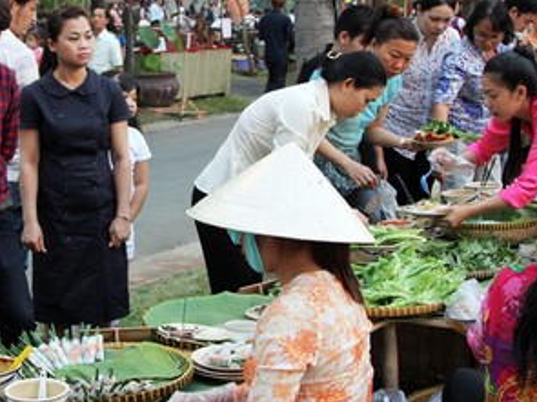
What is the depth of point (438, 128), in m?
6.30
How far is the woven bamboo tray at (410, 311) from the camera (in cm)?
402.7
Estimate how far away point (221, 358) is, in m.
3.67
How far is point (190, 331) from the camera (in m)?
3.98
